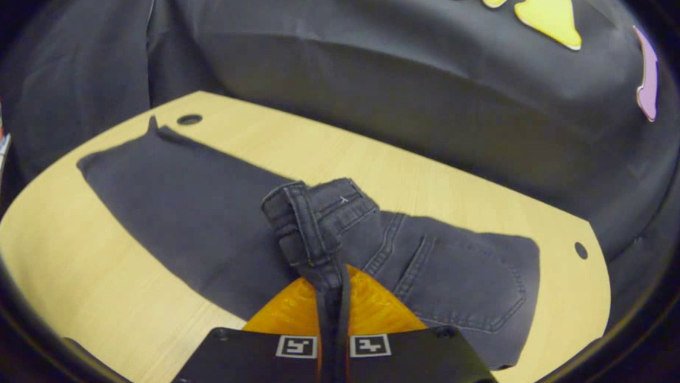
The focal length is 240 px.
Which sits further from the lens, the spot at pixel (267, 92) or the spot at pixel (253, 17)?
(a) the spot at pixel (253, 17)
(b) the spot at pixel (267, 92)
(b) the spot at pixel (267, 92)
Which has the larger distance to the camera, the spot at pixel (172, 31) or the spot at pixel (304, 326)?
(a) the spot at pixel (304, 326)
(b) the spot at pixel (172, 31)
(b) the spot at pixel (172, 31)
Which is closer to the camera if you compare the spot at pixel (481, 51) and the spot at pixel (210, 112)?
(a) the spot at pixel (210, 112)
(b) the spot at pixel (481, 51)
(b) the spot at pixel (481, 51)
I want to know how far the spot at pixel (210, 112) is from the spot at pixel (368, 118).
(a) 343 mm
(b) 617 mm
(a) 343 mm
How far does the spot at pixel (368, 118) lie from the point of view of this shot?
(a) 634 mm
(b) 1281 mm
(c) 901 mm
(d) 446 mm
(d) 446 mm
